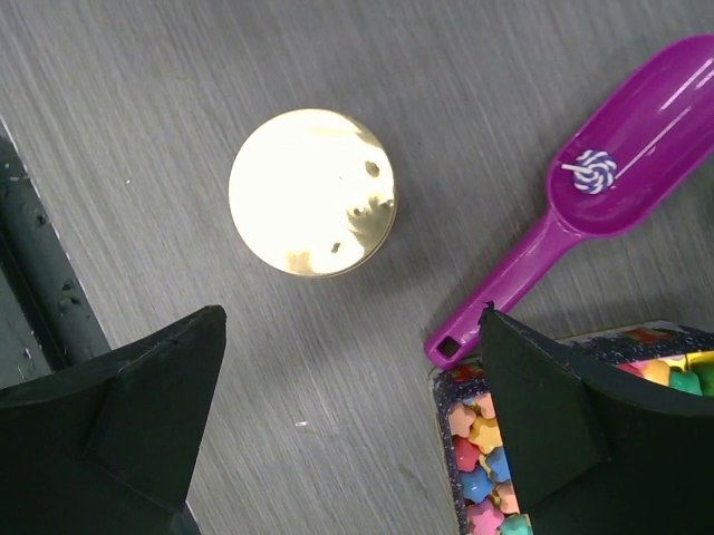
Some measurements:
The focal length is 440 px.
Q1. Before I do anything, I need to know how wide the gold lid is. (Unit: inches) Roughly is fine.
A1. about 3in

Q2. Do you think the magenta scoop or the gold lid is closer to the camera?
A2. the gold lid

